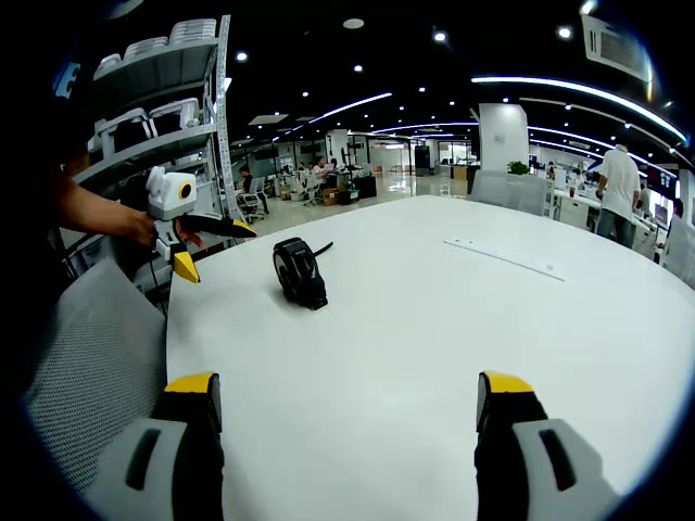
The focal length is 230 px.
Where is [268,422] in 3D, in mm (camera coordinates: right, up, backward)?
(-73, -136, -158)

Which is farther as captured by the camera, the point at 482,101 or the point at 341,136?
the point at 341,136

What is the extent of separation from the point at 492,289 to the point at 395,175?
5.773 metres

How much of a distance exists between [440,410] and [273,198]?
6463 mm

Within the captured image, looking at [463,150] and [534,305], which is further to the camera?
[463,150]

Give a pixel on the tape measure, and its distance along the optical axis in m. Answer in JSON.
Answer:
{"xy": [300, 270], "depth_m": 0.304}

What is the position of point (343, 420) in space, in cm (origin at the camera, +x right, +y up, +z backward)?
(-0.7, -12.8, -16.2)

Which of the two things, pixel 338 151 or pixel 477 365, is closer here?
pixel 477 365

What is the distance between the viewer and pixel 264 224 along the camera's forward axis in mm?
3919

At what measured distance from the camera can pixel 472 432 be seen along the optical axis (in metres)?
0.131

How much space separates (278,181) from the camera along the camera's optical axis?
5577 mm

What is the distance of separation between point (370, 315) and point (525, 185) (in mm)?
1202

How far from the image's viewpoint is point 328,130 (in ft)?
18.070

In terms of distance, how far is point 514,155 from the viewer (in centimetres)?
372.4

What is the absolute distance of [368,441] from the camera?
0.143m

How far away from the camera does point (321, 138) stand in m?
5.580

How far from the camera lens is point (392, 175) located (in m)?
5.495

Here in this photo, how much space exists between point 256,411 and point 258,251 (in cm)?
44.5
